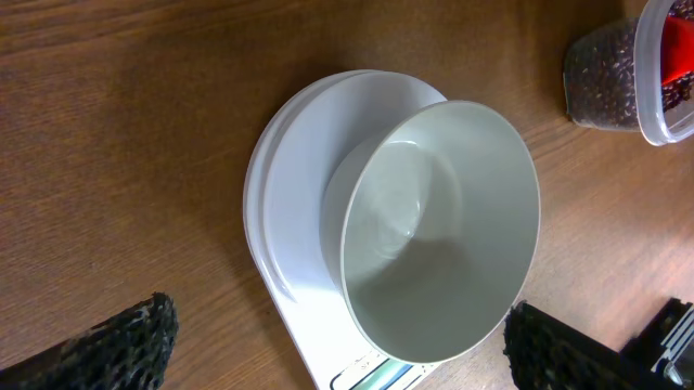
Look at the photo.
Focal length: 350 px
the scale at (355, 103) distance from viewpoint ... 0.178 m.
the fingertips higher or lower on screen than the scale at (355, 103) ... Lower.
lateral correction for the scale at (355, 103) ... 0.005 m right.
